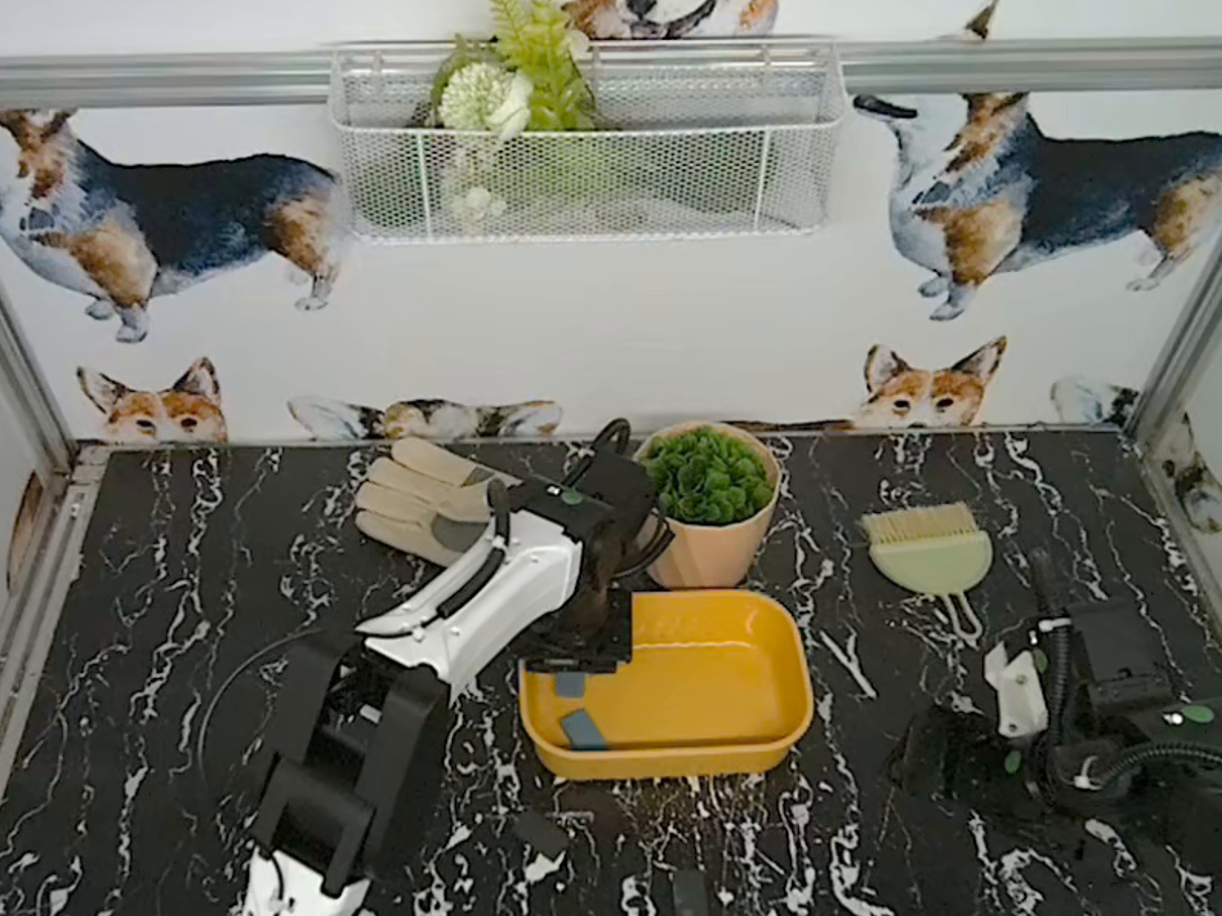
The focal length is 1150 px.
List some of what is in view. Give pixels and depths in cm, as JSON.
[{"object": "black eraser", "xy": [534, 826], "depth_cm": 96.0}, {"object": "artificial fern and flower", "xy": [515, 91], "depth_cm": 83.3}]
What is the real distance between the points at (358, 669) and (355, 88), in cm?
52.4
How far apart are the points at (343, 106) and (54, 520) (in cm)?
58.0
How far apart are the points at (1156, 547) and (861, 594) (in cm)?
30.9
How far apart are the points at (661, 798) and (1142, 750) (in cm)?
44.0
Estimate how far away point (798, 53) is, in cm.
95.0
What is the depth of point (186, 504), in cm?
119.4
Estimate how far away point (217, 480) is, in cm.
121.8
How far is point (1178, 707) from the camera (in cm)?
63.1
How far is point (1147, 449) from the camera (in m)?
1.27
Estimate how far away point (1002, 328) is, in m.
1.18
